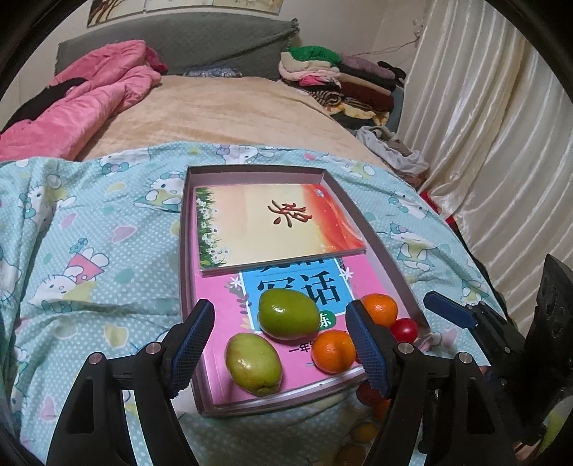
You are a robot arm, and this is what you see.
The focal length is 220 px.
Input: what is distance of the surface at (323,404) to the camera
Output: 14 centimeters
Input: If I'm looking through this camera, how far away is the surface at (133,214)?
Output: 23 centimeters
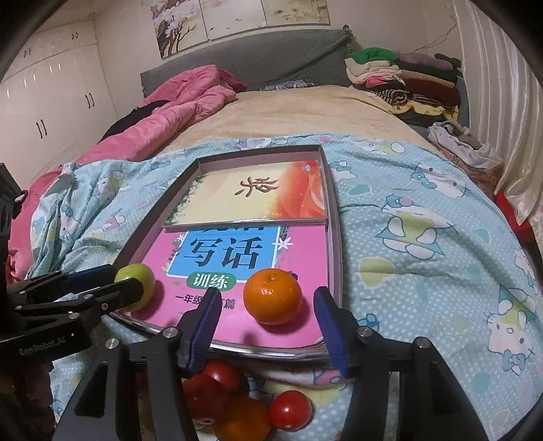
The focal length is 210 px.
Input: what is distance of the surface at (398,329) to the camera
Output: 13 centimeters
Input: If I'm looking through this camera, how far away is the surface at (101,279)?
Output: 15 centimeters
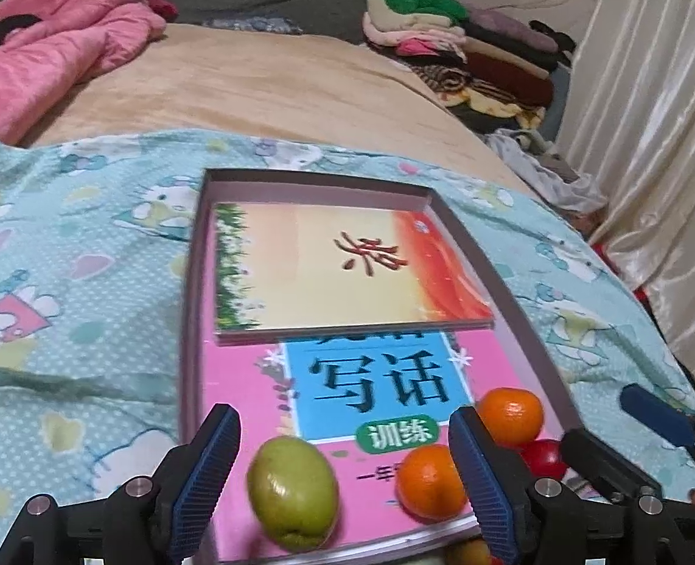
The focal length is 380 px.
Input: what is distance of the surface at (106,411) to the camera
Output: 16 centimeters
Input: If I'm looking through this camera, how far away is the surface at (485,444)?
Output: 9 centimeters
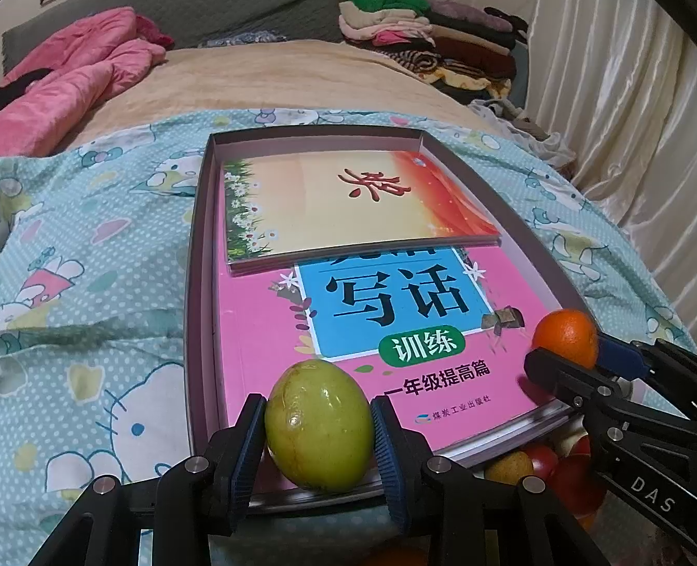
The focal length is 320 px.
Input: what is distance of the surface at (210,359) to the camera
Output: 14 centimeters
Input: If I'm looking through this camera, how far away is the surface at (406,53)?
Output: 120 centimeters
